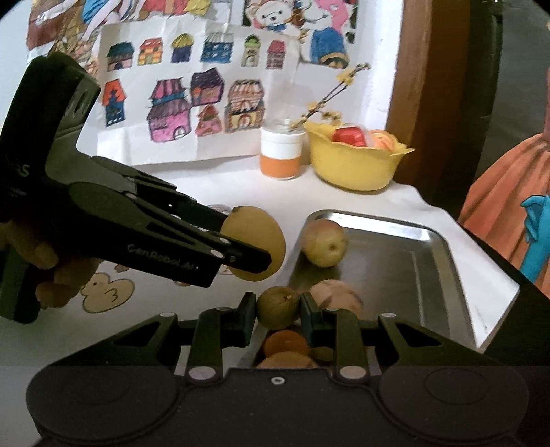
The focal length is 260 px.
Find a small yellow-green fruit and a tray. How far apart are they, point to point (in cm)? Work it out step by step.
Small yellow-green fruit: at (277, 311), depth: about 13.0 cm
Tray: at (433, 237), depth: about 31.5 cm
Difference in the image plane: about 22.4 cm
Depth difference = 31.5 - 13.0 = 18.5 cm
Total distance = sqrt(difference in the image plane^2 + depth difference^2) = sqrt(22.4^2 + 18.5^2) = 29.1 cm
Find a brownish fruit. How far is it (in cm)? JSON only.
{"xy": [339, 296], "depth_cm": 19.5}
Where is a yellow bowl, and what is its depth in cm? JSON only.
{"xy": [354, 165], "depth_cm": 40.7}
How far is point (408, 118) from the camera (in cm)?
46.0
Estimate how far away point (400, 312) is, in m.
0.229
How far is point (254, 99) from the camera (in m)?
0.427
